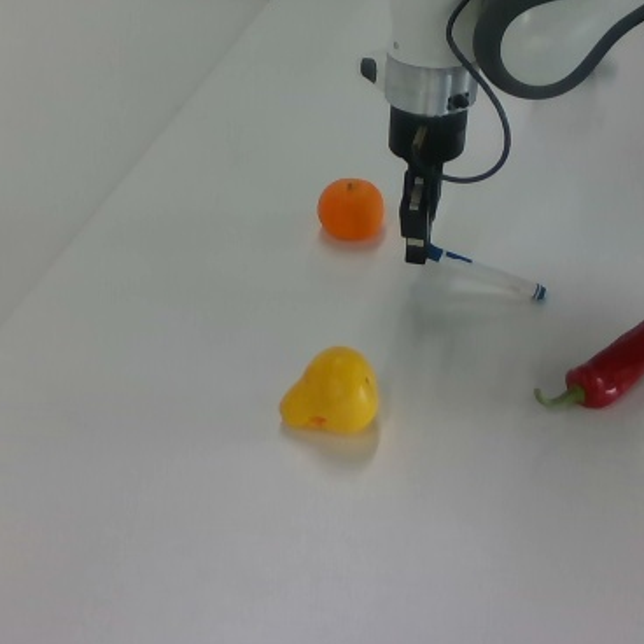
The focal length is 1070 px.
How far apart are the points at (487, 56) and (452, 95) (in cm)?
10.4
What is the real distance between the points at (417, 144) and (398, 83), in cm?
6.3
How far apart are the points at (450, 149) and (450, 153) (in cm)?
0.4
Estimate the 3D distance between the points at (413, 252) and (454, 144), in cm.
13.2
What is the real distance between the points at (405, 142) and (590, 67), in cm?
20.7
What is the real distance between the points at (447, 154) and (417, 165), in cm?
3.0
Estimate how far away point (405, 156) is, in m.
1.024
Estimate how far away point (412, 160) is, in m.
1.021
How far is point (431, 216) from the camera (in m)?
1.063
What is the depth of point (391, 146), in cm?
103.7
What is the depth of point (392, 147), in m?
1.034
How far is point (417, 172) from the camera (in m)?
1.024
